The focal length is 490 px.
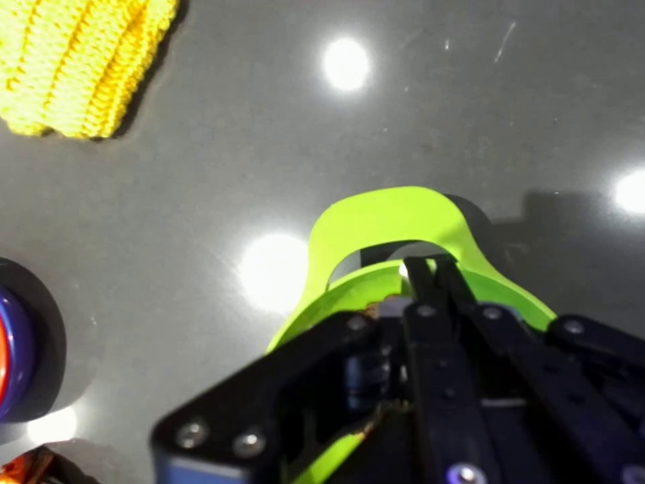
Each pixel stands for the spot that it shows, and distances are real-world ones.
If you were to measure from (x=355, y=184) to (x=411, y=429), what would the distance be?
0.280m

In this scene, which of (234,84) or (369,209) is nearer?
(369,209)

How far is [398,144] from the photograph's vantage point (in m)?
0.351

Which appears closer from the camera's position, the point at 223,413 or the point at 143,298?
the point at 223,413

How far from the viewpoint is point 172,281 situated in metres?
0.377

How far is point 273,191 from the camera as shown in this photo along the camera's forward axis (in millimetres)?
366

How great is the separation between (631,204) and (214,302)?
30.2 centimetres

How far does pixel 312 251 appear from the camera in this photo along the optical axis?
0.898 feet

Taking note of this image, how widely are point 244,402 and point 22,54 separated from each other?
0.356m

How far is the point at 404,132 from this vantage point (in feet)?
1.151

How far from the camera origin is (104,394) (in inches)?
15.13

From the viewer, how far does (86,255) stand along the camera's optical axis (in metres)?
0.389

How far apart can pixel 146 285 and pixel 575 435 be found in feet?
1.149

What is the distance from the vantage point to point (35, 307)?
0.395m

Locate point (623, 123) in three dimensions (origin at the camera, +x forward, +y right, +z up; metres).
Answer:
(0.326, 0.204, 0.081)

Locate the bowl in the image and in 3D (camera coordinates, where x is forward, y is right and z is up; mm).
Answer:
(388, 219), at (267, 36, 12)

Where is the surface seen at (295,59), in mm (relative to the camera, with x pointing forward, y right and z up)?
(365, -20, 135)

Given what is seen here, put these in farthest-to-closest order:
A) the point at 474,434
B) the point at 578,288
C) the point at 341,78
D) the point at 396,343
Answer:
the point at 341,78 > the point at 578,288 > the point at 396,343 > the point at 474,434
